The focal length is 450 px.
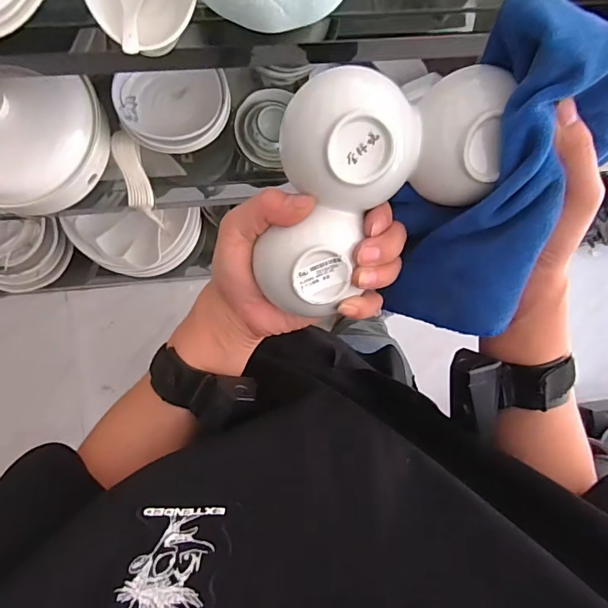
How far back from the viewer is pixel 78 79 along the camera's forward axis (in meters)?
0.74

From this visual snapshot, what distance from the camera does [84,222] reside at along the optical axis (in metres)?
1.19

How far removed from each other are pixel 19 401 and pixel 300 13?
1.52m

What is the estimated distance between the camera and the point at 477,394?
12.99 inches

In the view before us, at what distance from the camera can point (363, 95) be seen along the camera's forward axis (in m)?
0.27

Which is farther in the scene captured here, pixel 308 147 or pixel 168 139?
pixel 168 139

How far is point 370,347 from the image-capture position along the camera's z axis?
712 millimetres

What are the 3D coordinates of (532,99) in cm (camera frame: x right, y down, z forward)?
(12.0, -10.8, 24.3)

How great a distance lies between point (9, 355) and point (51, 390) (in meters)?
0.17

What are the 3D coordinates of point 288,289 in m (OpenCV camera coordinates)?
(-0.010, -0.009, 0.292)

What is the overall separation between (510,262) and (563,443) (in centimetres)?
16.4

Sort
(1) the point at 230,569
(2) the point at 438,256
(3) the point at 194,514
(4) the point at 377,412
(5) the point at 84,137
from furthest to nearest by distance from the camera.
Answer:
(5) the point at 84,137, (4) the point at 377,412, (2) the point at 438,256, (3) the point at 194,514, (1) the point at 230,569

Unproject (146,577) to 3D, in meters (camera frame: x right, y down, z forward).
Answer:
(-0.076, 0.131, 0.212)

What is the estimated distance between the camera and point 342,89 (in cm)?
27.0

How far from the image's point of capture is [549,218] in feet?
0.89

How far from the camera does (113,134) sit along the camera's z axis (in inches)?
33.32

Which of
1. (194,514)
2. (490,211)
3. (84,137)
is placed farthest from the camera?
(84,137)

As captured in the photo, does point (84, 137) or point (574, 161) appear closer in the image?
point (574, 161)

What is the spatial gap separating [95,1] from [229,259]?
41.4cm

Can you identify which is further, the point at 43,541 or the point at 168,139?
the point at 168,139

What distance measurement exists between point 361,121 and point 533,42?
0.308ft

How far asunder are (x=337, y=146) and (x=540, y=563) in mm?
238

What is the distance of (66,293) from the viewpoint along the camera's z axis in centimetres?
145.7
